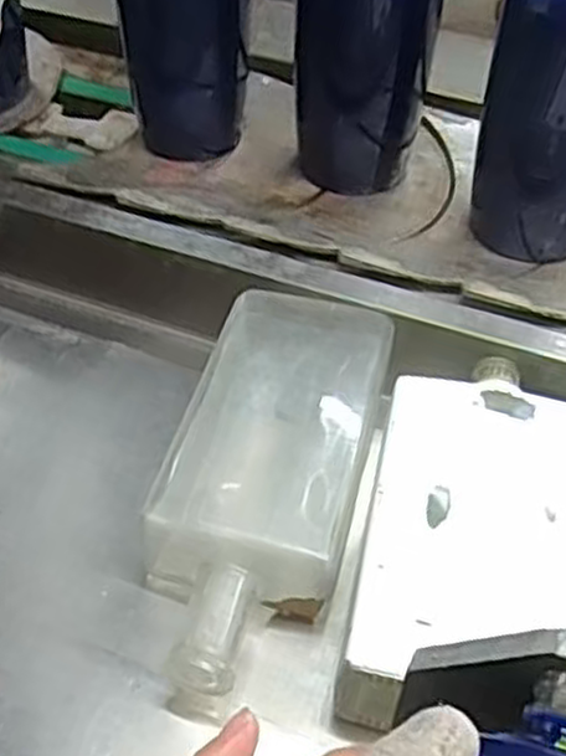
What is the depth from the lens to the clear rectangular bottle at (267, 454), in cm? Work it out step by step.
Edges: (278, 292), (201, 608)
Actual size across the line of sight ≈ 15.9 cm
Size in pixels = √((278 - 201)² + (608 - 292)²) = 325 px
Focal length ≈ 920 px
Depth = focal length · actual size / size in pixels = 920 · 15.9 / 325 = 45.0 cm
